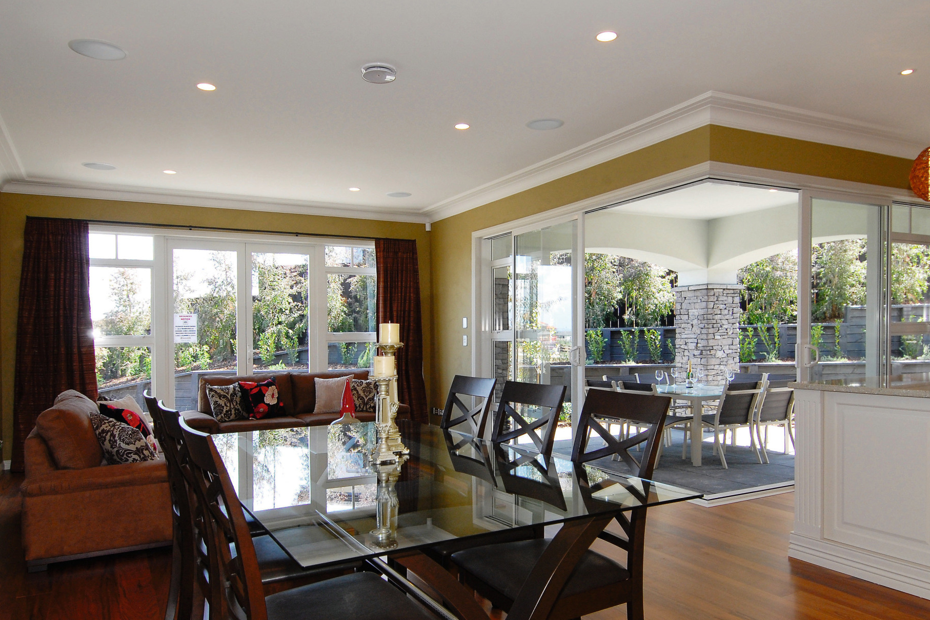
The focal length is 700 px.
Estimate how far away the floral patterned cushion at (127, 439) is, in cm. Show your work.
Endpoints: (90, 417), (155, 458)
Actual size ~ 41.0 cm
Size in the image = sqrt((155 - 90)**2 + (458 - 417)**2) = 77 px
Distance = focal length * actual size / size in the image = 700 * 41.0 / 77 = 372.7 cm
